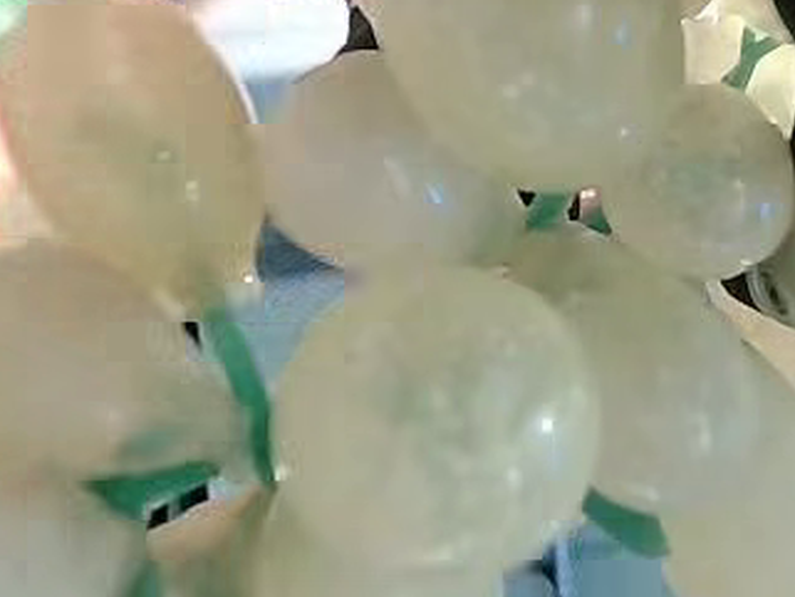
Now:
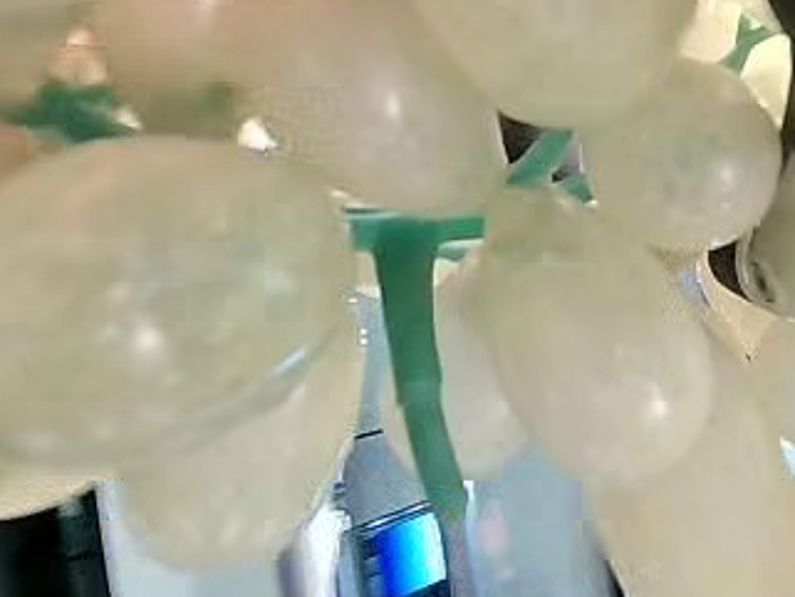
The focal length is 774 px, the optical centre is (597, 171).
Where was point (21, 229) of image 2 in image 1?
out of view
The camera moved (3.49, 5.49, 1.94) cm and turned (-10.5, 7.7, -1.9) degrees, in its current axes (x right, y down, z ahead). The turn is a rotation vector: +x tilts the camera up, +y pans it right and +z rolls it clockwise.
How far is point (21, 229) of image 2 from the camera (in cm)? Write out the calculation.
In image 1: out of view, so can't triangulate
Depth by eye ≈ 7.0 cm
